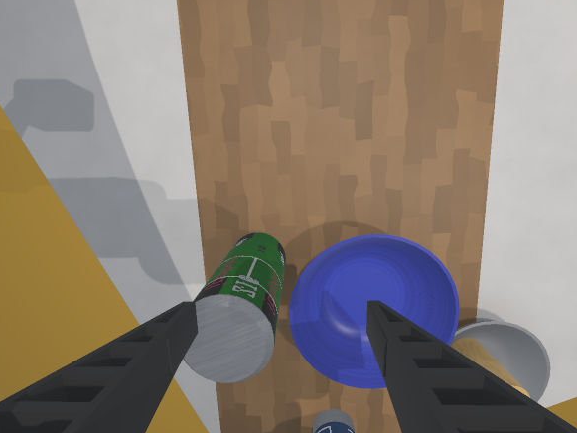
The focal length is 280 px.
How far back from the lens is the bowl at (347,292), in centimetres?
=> 28.1 cm
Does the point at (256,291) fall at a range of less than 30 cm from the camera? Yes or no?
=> yes
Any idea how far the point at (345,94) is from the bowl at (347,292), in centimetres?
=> 18.6 cm
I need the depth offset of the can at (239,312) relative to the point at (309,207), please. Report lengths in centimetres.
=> -12.3 cm
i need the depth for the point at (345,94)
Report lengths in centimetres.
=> 24.7 cm
